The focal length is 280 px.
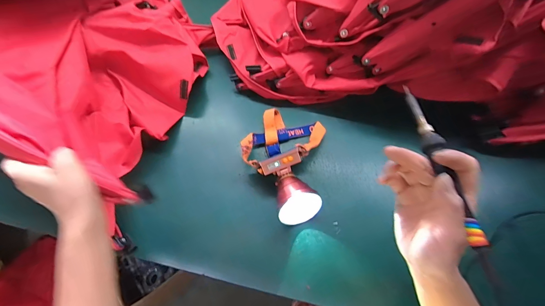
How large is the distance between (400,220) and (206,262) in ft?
1.067

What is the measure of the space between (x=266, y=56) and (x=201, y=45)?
174 millimetres

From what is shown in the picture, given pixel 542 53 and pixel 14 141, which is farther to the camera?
pixel 542 53

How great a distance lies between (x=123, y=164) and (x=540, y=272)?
2.567 feet

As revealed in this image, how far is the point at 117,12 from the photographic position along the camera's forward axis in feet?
1.927

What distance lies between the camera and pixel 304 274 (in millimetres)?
477

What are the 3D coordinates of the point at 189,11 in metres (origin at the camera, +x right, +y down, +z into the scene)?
(-0.314, -0.538, 1.066)

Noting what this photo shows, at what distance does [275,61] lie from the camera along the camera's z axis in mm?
608

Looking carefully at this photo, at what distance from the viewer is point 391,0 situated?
0.451m

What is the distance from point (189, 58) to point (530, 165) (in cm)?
72.1

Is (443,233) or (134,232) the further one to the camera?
(134,232)

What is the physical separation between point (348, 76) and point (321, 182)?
8.98 inches

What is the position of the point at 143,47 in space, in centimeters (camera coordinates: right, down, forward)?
(-26.2, -21.4, 57.1)

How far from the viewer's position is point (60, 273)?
31.6 centimetres

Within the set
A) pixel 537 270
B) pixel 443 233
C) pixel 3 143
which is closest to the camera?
pixel 443 233

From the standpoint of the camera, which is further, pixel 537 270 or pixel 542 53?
pixel 537 270

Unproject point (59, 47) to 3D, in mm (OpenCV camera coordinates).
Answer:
(-393, -195, 518)

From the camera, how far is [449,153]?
10.45 inches

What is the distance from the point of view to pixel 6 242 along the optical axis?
1.123m

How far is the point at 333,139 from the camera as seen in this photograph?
0.586 metres

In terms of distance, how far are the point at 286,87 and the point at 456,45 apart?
31.7 cm

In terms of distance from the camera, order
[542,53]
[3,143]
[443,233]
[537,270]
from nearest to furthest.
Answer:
[443,233]
[3,143]
[542,53]
[537,270]

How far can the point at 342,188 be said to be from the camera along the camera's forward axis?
54.1cm
